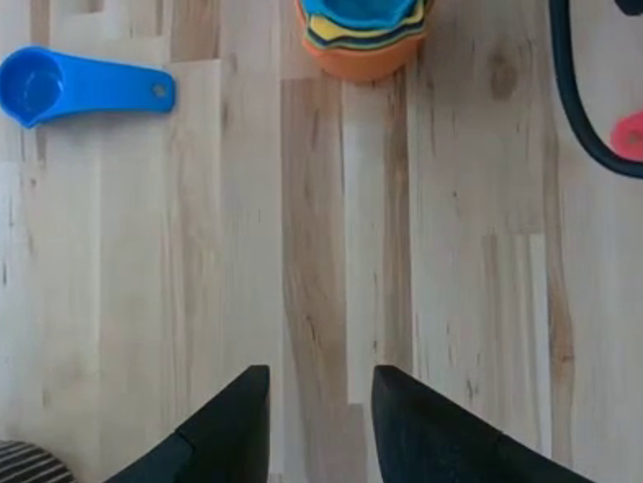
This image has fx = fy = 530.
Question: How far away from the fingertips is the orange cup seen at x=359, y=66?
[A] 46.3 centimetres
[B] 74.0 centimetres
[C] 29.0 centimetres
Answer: [C] 29.0 centimetres

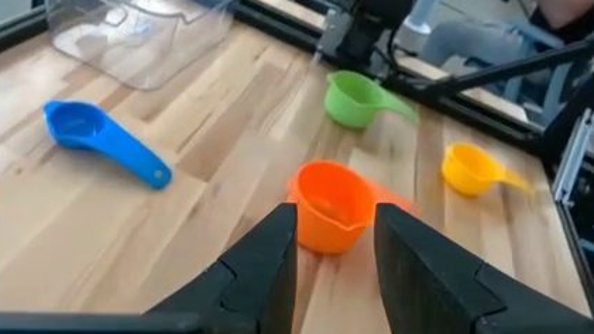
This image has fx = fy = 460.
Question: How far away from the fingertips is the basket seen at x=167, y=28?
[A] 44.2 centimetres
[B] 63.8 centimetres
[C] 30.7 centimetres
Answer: [A] 44.2 centimetres

